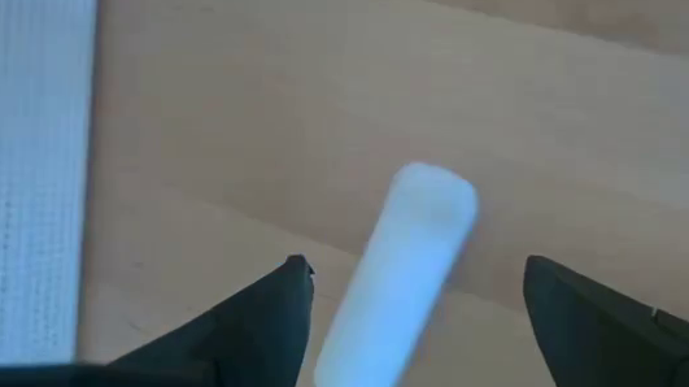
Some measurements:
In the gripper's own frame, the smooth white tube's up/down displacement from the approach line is 14 mm down.
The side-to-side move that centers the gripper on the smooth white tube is 8 mm left.
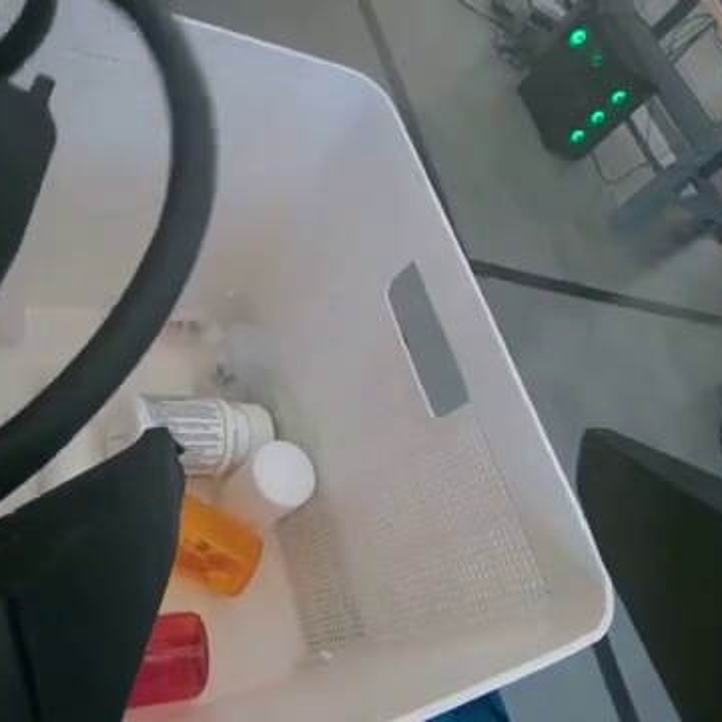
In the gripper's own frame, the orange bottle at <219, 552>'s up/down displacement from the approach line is 180 mm down.
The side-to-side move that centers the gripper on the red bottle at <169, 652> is 91 mm left.
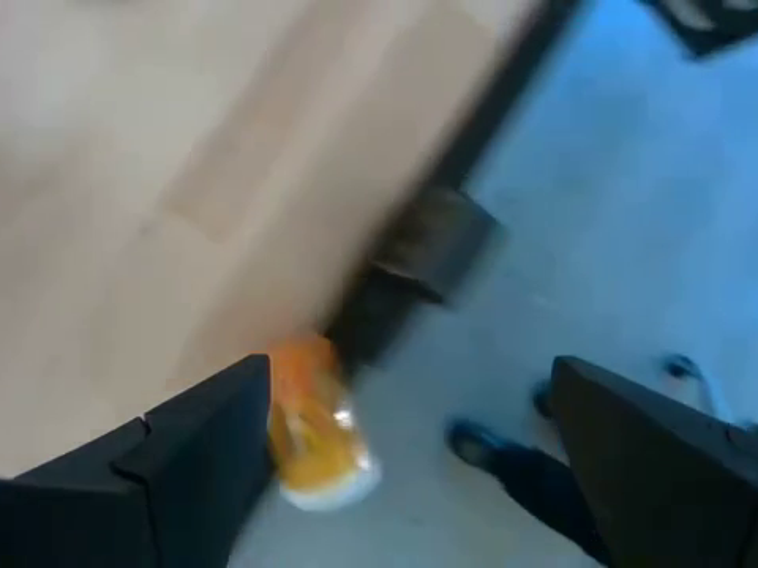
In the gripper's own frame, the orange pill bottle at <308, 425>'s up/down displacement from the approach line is 88 mm down.
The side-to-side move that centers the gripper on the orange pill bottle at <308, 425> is 29 mm left.
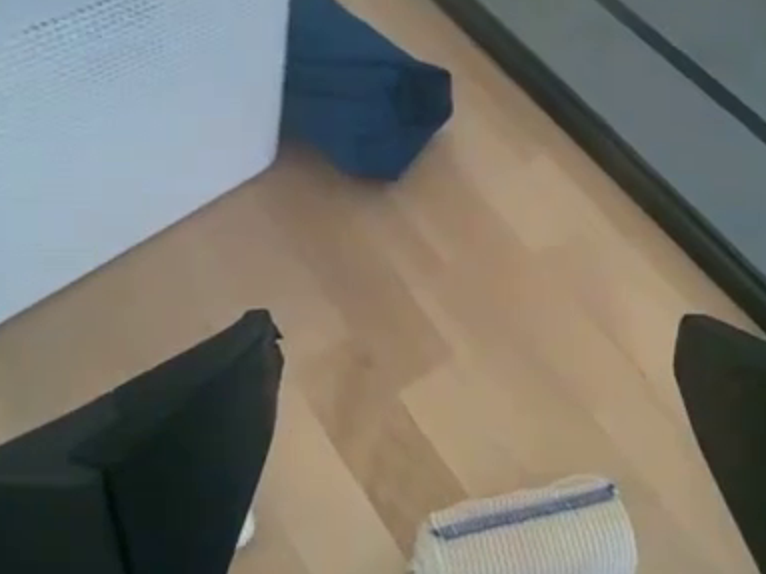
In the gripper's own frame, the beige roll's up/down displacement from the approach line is 189 mm down.
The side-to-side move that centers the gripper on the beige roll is 42 mm right.
